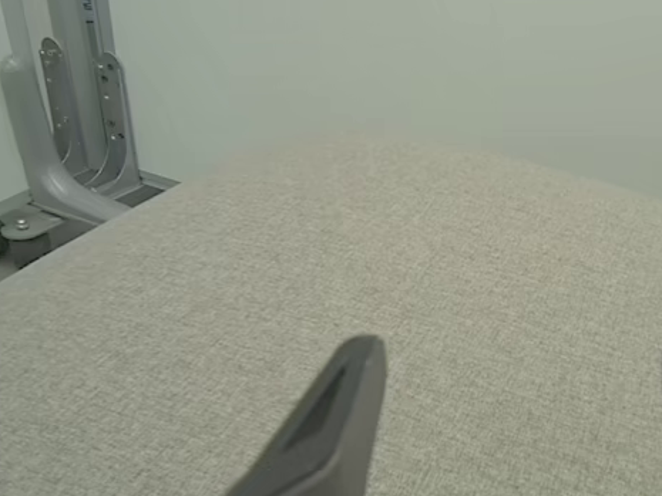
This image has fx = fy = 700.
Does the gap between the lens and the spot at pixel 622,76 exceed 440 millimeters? Yep.
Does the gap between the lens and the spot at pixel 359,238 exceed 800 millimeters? Nope.
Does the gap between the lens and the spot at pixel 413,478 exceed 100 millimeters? Yep.
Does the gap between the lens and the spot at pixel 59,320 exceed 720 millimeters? Nope.
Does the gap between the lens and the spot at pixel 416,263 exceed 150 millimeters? Yep.
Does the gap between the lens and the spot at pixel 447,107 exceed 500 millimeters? Yep.
